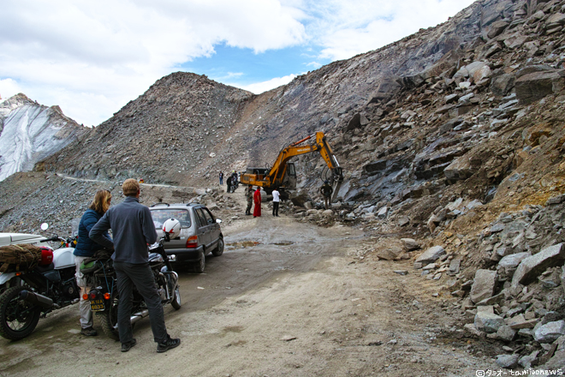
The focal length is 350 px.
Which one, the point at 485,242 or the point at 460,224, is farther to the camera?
the point at 460,224

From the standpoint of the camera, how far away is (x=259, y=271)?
8031mm

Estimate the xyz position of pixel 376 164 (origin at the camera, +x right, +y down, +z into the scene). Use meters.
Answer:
(4.64, -1.21, 17.30)

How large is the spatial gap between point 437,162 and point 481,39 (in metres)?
14.1

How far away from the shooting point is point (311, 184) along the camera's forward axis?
894 inches

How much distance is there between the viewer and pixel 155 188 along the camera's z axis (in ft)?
109

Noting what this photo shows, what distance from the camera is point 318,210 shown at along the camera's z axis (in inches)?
657

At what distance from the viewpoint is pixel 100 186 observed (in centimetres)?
4044

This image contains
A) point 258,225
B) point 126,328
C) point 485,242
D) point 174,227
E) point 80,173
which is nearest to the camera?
point 126,328

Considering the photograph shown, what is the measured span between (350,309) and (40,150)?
85.3m

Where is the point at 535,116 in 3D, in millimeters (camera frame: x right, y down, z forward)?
(7748, -2189, 10695)

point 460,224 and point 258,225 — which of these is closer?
point 460,224

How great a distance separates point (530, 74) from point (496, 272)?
10.9m

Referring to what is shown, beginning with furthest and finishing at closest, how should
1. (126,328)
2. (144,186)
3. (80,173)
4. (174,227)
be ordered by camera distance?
(80,173)
(144,186)
(174,227)
(126,328)

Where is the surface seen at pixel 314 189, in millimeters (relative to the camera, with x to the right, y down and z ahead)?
(1975, 79, 21484)

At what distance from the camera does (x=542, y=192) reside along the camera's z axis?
670cm

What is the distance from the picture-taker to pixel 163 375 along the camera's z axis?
3416 mm

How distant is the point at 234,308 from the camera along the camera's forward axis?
5465mm

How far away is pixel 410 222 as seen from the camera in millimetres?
11266

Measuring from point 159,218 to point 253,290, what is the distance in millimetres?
2845

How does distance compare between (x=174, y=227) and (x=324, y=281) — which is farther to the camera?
(x=324, y=281)

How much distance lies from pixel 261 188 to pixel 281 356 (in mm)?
18906

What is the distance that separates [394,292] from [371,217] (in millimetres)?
8369
